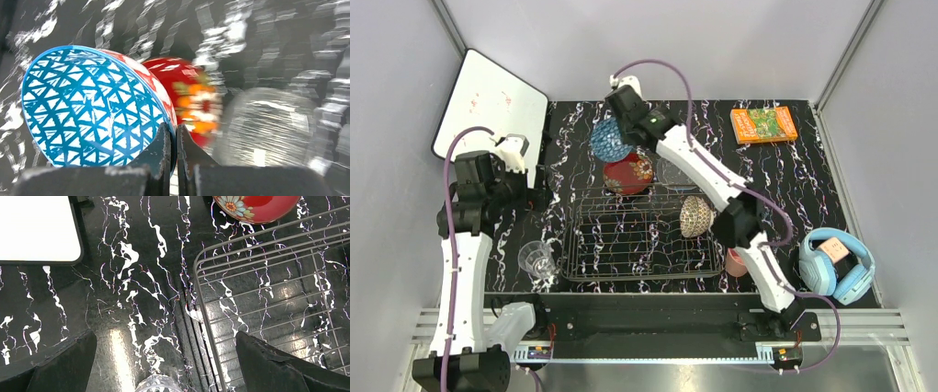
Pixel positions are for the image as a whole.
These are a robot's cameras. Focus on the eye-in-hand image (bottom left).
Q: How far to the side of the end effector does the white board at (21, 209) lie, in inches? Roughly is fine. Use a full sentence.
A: The off-center distance of the white board at (21, 209) from the gripper centerline is 7 in left.
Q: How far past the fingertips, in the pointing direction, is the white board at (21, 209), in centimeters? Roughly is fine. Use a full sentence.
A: Measured along the approach axis, the fingertips are short of the white board at (21, 209) by 19 cm.
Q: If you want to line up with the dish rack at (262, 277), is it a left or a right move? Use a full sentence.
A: To reach the dish rack at (262, 277), the hand has to go right.
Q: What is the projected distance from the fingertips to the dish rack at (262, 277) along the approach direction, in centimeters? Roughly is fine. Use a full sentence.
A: The approach depth from the fingertips to the dish rack at (262, 277) is about 20 cm.
